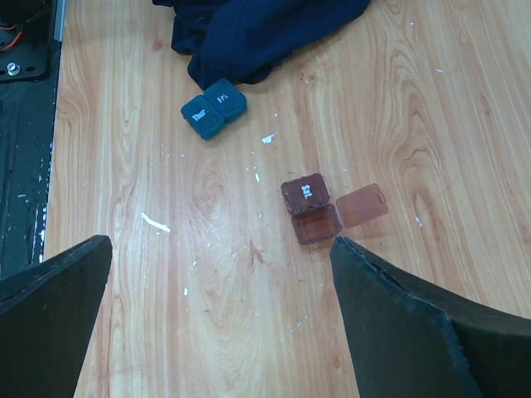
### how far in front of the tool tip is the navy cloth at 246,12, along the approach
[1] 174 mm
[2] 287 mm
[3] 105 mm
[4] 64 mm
[2] 287 mm

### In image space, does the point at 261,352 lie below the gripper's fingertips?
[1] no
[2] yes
[2] yes

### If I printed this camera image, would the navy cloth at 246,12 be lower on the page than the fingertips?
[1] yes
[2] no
[2] no

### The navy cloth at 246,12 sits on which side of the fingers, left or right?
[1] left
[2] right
[2] right

